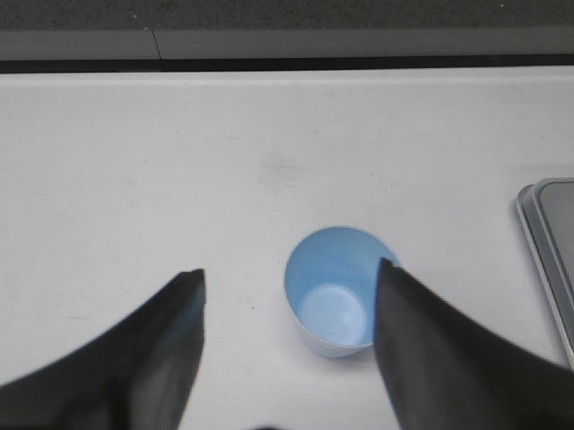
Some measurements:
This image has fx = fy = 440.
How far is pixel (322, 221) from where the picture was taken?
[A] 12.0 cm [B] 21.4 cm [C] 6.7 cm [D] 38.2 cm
[D]
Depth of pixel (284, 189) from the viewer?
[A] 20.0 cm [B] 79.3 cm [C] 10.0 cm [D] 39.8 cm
[D]
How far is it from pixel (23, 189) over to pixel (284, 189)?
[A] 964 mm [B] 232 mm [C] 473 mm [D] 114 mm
[B]
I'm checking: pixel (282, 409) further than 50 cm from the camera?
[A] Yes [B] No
[B]
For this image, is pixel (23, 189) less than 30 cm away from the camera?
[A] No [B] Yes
[A]
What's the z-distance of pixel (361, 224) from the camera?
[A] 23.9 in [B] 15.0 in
[B]
